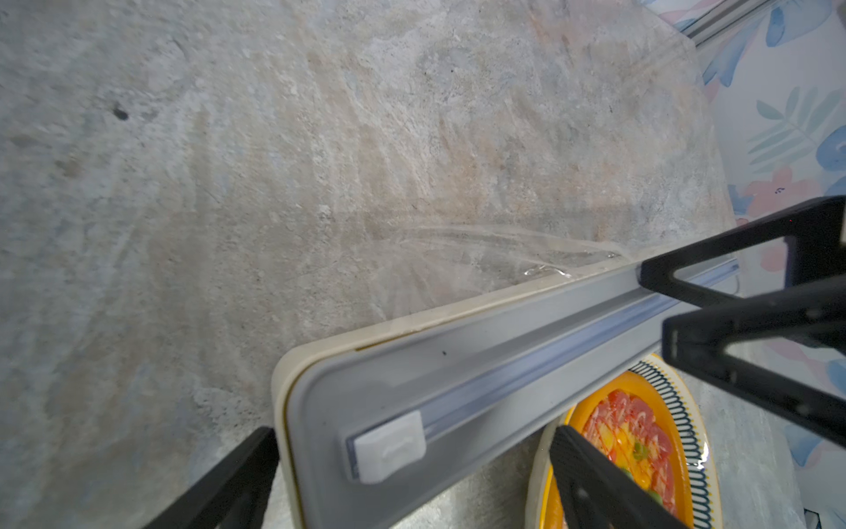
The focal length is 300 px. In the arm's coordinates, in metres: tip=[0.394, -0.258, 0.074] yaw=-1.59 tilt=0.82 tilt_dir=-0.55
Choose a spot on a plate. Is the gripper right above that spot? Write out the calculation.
Plate: at (650, 381)
Going straight down, the gripper lands at: (417, 436)
Offset right in the picture ~ 0.212 m
Offset up in the picture ~ -0.001 m
Picture right, in the arm's axes = (cos(yaw), sin(yaw)) = (cos(-1.59), sin(-1.59)) = (-0.019, -1.000)
Picture up, in the arm's axes = (-sin(yaw), cos(yaw)) = (1.000, -0.019)
Move = offset right * picture right + offset up * picture up = 0.212 * (-0.019, -1.000) + (-0.001) * (1.000, -0.019) = (-0.005, -0.212) m
Goal = tip + move = (0.394, -0.258) + (-0.005, -0.212) = (0.389, -0.470) m
Distance to move = sqrt((-0.005)**2 + (-0.212)**2) = 0.212 m
Lined up (within 0.02 m)? 0.212 >= 0.02, so no
